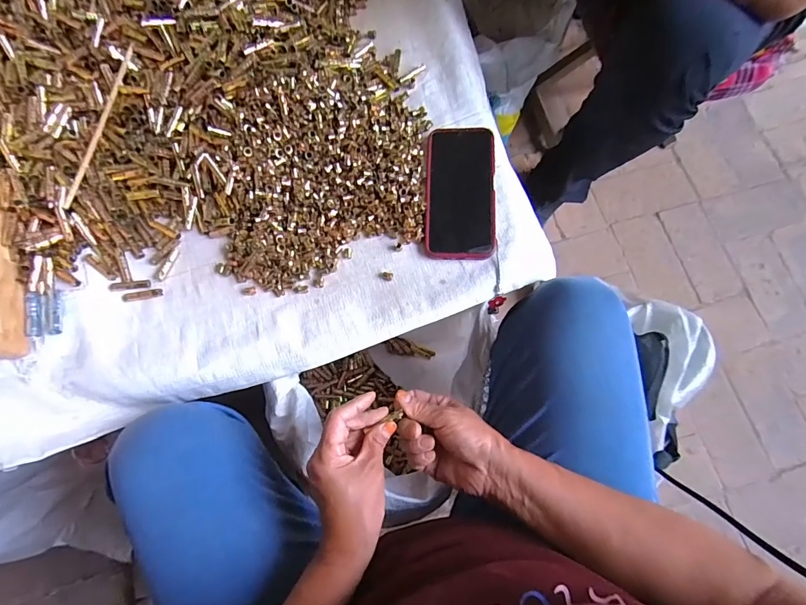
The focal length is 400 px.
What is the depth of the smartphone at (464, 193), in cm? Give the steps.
Edge pixels: (459, 128), (459, 260)
Physical size parallel to the image plane: about 15.8 cm
Size in pixels = 260 - 128 = 132 px
Depth = focal length * physical size / size in pixels = 400 * 15.8 / 132 = 47.9 cm
